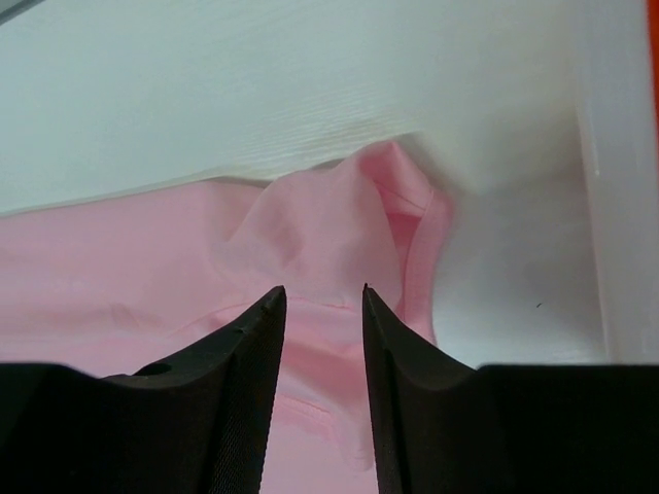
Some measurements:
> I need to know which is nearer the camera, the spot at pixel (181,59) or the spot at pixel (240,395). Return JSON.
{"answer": "spot at pixel (240,395)"}
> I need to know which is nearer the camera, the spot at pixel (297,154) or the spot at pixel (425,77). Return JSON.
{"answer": "spot at pixel (425,77)"}
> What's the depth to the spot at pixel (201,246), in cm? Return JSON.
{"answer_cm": 26.0}
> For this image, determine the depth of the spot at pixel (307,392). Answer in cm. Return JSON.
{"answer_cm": 24.2}
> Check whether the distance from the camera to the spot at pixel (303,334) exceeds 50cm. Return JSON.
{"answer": false}
